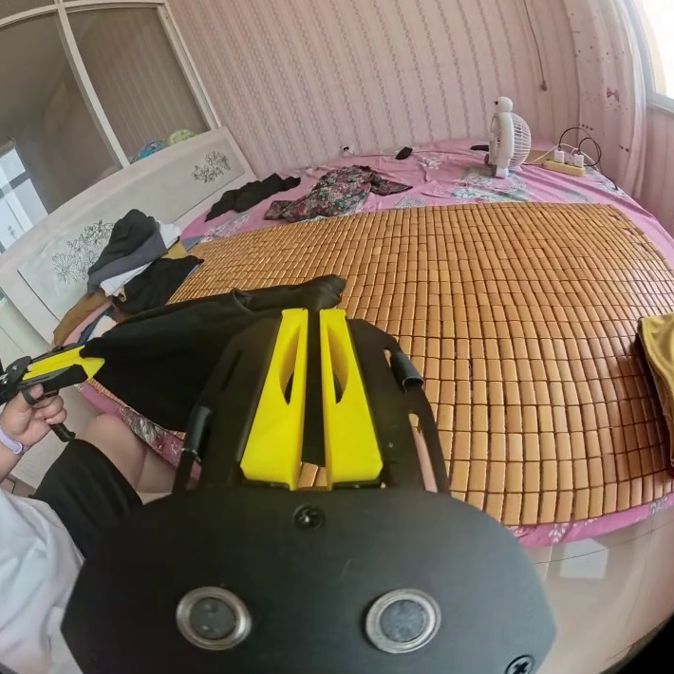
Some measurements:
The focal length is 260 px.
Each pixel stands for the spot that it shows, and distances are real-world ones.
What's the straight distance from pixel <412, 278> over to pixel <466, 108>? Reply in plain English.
Measured in 3D, the distance from pixel <412, 278> to pixel <466, 108> is 182.2 centimetres.

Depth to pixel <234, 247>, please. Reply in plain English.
The camera is separated from pixel <234, 247> by 110.1 centimetres.

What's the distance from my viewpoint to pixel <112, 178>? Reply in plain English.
The estimated depth of pixel <112, 178> from the camera is 103.0 centimetres.

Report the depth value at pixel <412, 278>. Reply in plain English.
From the lens, pixel <412, 278> is about 64.8 centimetres away.

